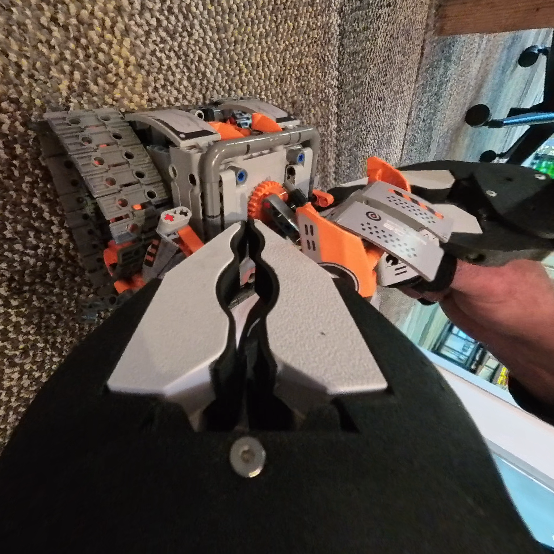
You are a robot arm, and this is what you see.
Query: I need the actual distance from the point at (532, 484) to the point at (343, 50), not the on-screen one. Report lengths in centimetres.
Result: 142.4
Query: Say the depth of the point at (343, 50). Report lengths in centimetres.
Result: 33.5
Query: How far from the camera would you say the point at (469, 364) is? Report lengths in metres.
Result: 4.043
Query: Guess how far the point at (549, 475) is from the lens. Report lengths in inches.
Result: 41.1
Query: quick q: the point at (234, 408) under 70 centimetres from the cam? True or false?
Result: true
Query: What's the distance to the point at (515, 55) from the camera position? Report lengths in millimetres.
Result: 1104
